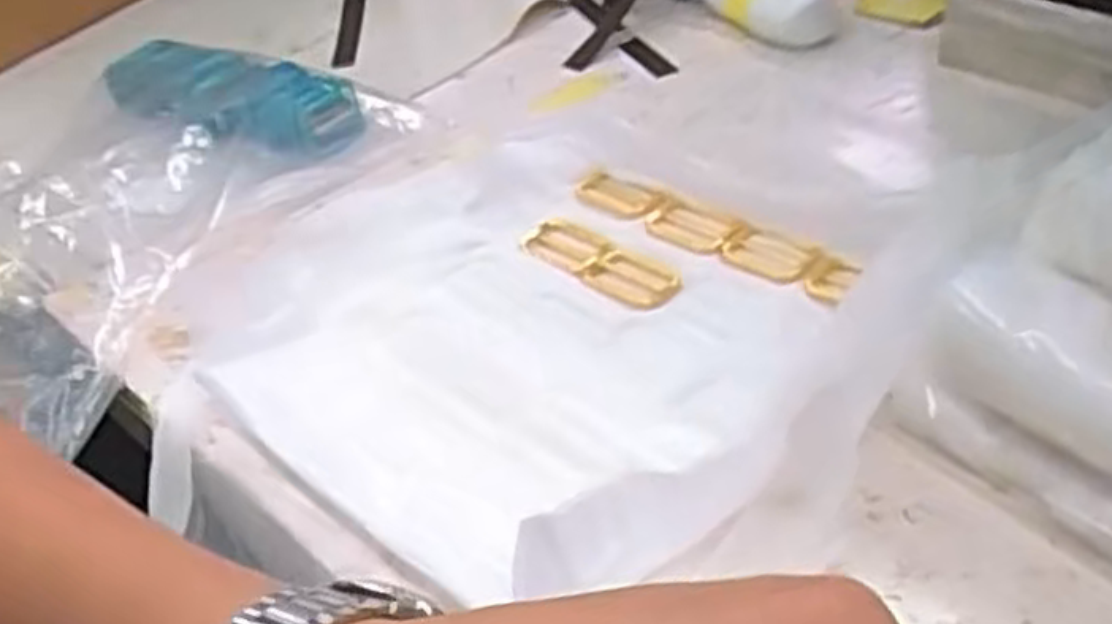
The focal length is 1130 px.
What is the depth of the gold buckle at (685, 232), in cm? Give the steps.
Edge pixels: (652, 214), (727, 240)
True size ~ 4.0 cm
Size in pixels = sqrt((727 - 652)**2 + (240 - 214)**2) = 79 px
Distance from the camera = focal length * true size / size in pixels = 1130 * 4.0 / 79 = 57.2 cm
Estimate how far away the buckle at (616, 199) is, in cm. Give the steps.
Edge pixels: (579, 184), (656, 210)
True size ~ 4.3 cm
Size in pixels = sqrt((656 - 579)**2 + (210 - 184)**2) = 81 px
Distance from the camera = focal length * true size / size in pixels = 1130 * 4.3 / 81 = 60.0 cm
